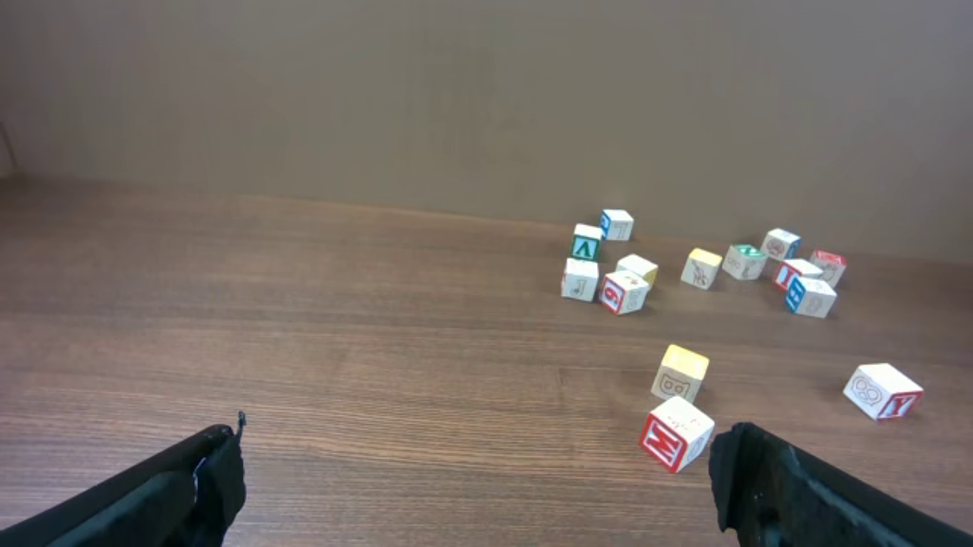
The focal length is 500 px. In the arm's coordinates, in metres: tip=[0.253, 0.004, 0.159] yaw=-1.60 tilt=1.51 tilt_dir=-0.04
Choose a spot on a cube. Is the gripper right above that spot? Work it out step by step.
Cube: at (884, 392)
Where the gripper would land: below the image
Offset right in the image ≈ 0.316 m
Offset up in the image ≈ 0.209 m
Image right, in the arm's axes = (cos(yaw), sin(yaw)) = (cos(-1.60), sin(-1.60)) = (-0.029, -1.000)
Image up, in the arm's axes = (-sin(yaw), cos(yaw)) = (1.000, -0.029)
Move = offset right · image right + offset up · image up = 0.316 · (-0.029, -1.000) + 0.209 · (1.000, -0.029) = (0.200, -0.322) m
Target = tip + move = (0.253, 0.004) + (0.200, -0.322) = (0.453, -0.318) m
Length of the move = √(0.200² + (-0.322)²) = 0.379 m
Lined up (within 0.02 m)? 0.379 ≥ 0.02, so no
